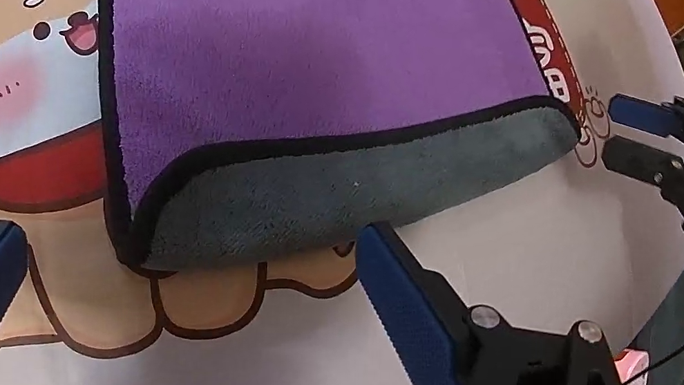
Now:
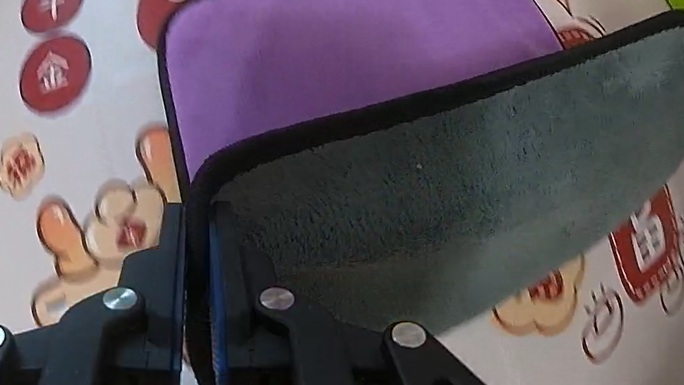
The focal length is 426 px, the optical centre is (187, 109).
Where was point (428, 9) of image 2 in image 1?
out of view
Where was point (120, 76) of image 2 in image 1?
out of view
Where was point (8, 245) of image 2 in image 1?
out of view
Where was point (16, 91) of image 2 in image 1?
out of view
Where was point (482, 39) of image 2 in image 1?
out of view
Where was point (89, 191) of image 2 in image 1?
out of view
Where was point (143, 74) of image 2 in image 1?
out of view
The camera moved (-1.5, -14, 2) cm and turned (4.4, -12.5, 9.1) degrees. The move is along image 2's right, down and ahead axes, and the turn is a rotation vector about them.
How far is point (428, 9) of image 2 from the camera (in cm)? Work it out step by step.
Match in image 1: out of view, so can't triangulate
Depth ≈ 24.9 cm
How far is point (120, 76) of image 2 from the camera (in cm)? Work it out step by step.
Match in image 1: out of view, so can't triangulate
Depth ≈ 27.3 cm
